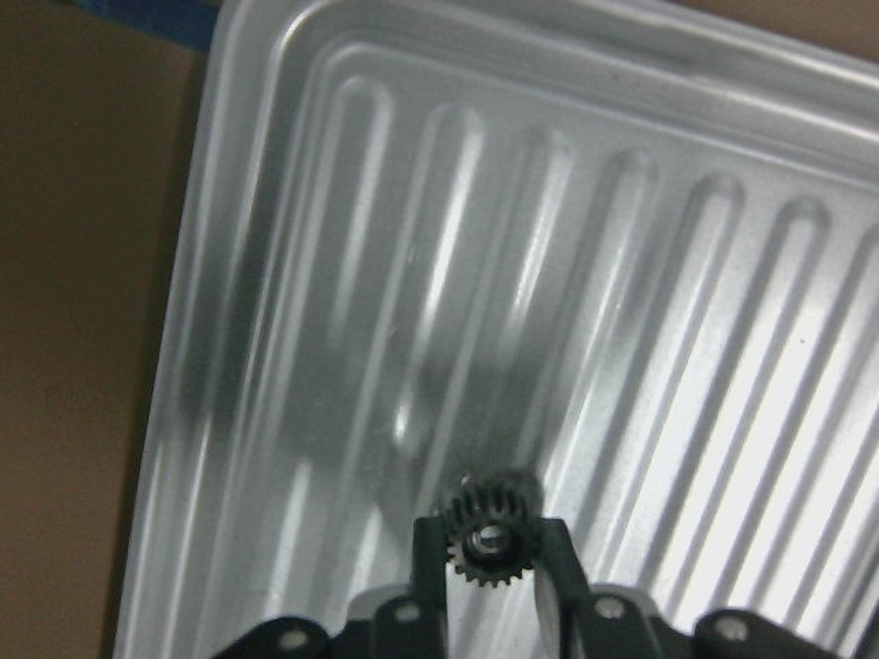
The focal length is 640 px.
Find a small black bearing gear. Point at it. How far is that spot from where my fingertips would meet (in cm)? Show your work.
Where the fingertips would meet: at (489, 561), depth ≈ 16.0 cm
Small black bearing gear: at (489, 515), depth ≈ 14.7 cm
Ahead = object depth − fingertip depth = 14.7 − 16.0 = -1.3 cm
Right of the fingertips ≈ -0.1 cm
Down from the fingertips ≈ -1.5 cm
Straight-line distance = √(ahead² + right² + down²) = √((-1.3)² + (-0.1)² + (-1.5)²) = 2.0 cm
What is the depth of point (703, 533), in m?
0.162
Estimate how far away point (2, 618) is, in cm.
17.5
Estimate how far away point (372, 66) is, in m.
0.138
